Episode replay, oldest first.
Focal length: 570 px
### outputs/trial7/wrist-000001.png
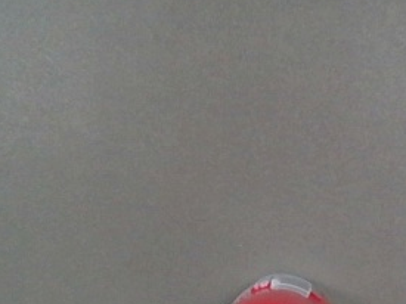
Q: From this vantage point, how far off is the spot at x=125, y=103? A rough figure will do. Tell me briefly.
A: Approximately 31 cm.
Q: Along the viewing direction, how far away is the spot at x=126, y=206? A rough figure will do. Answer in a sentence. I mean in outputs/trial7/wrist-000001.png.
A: The camera is 30 cm from the spot at x=126, y=206.
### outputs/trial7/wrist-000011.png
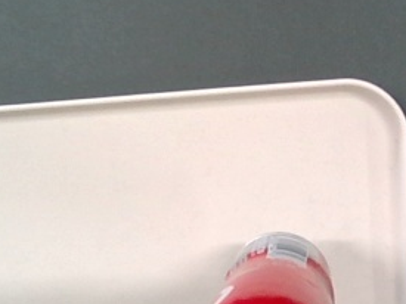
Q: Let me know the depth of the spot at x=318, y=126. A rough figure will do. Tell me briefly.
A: 32 cm from the camera.
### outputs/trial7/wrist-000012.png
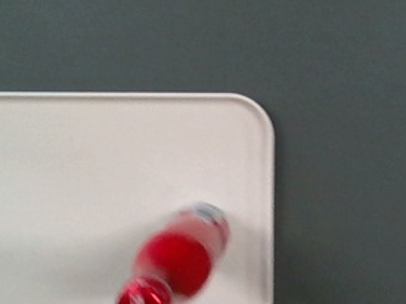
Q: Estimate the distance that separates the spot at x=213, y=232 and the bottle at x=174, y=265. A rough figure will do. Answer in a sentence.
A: I'd say 9 cm.
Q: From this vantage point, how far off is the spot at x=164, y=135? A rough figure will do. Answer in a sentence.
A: The camera is 49 cm from the spot at x=164, y=135.
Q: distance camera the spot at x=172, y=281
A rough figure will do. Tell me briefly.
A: Roughly 35 cm from the viewpoint.
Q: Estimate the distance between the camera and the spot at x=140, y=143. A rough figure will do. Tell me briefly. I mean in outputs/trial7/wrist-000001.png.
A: 31 cm, roughly.
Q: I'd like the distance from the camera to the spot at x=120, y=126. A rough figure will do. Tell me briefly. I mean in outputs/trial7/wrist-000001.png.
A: About 31 cm from the camera.
